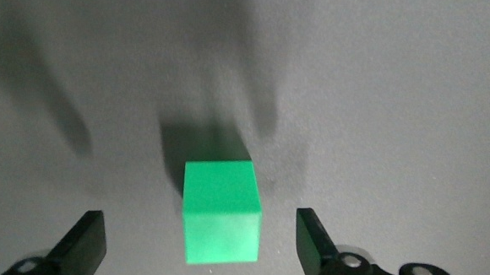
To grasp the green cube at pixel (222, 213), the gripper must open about 1.3 in.
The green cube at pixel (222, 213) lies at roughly 5.6 in from the camera.
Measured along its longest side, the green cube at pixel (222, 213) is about 1.9 in.
